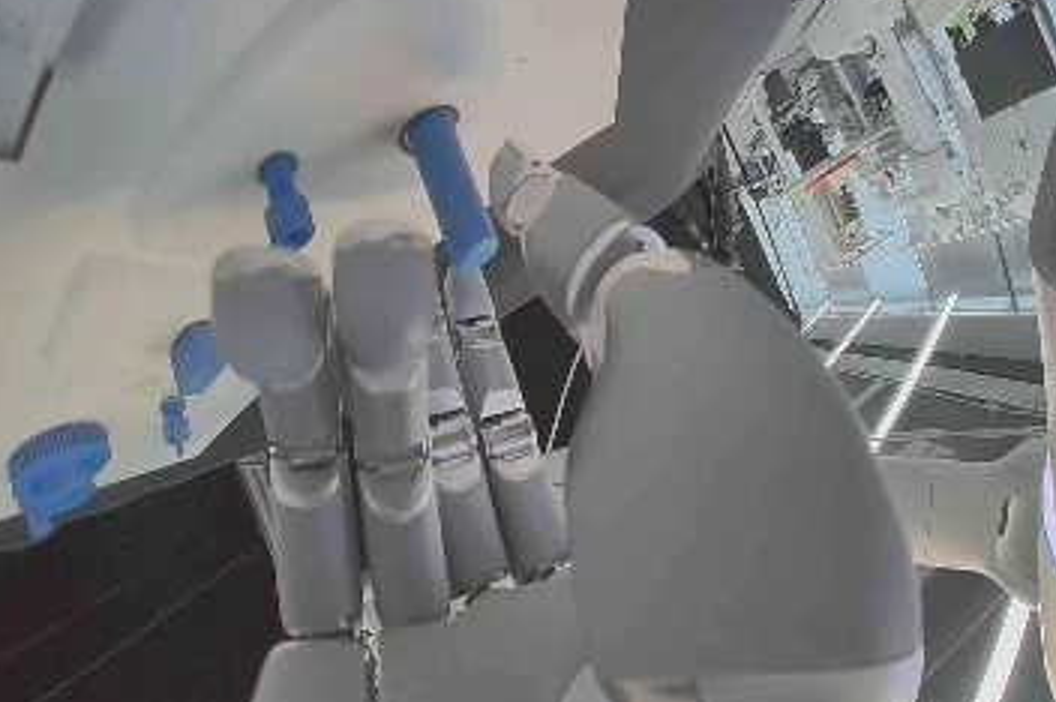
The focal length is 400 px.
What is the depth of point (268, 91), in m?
0.073
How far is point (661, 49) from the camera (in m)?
0.186
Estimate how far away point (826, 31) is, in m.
1.823
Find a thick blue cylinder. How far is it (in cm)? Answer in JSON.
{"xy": [433, 136], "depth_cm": 11.8}
